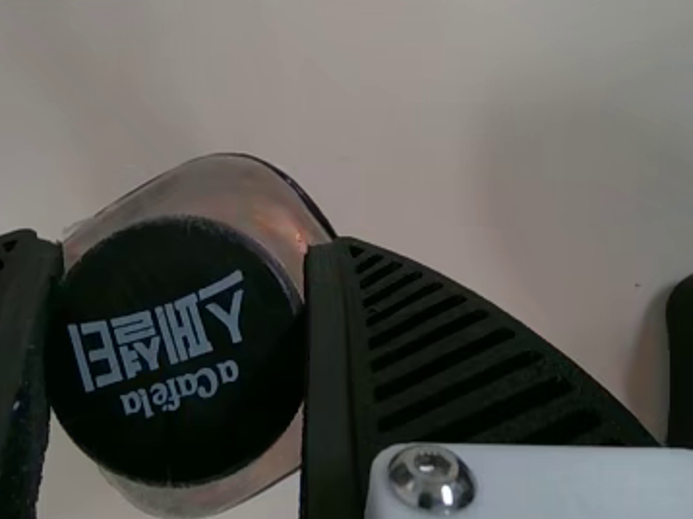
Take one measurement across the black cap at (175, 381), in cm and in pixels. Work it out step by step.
True size ≈ 3.8 cm
Edge pixels: (175, 217), (175, 483)
Size in the image = 483 - 217 = 266 px
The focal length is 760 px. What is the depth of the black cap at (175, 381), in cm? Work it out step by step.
Distance from the camera = focal length * true size / size in the image = 760 * 3.8 / 266 = 10.9 cm
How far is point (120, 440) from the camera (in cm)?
10.9
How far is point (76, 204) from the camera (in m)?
0.329
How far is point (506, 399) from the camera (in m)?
0.084
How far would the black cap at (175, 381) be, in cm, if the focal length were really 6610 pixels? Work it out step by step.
Distance from the camera = focal length * true size / size in the image = 6610 * 3.8 / 266 = 94.4 cm
